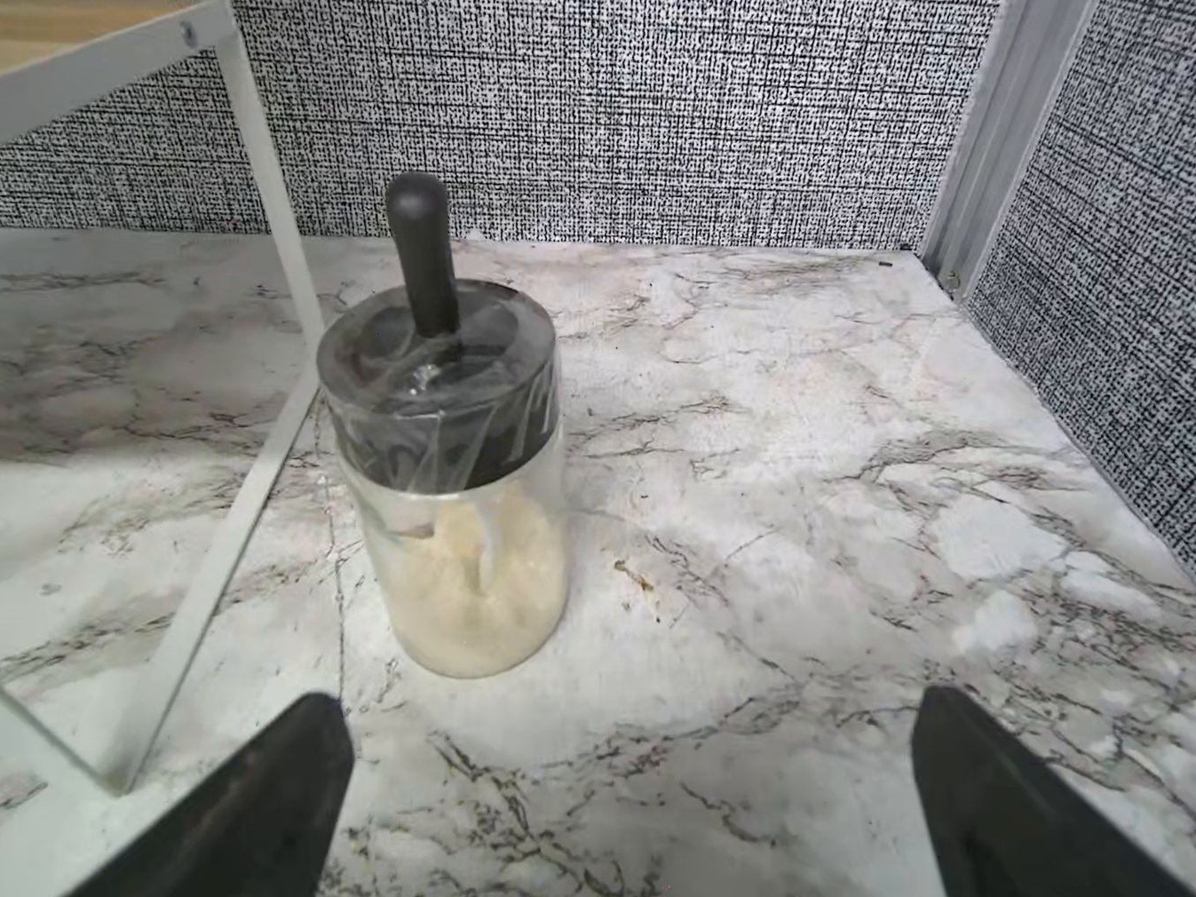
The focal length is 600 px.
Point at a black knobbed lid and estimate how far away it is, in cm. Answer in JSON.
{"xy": [435, 364], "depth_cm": 14.8}
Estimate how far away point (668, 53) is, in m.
0.43
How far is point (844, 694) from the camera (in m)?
0.21
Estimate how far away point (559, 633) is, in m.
0.22
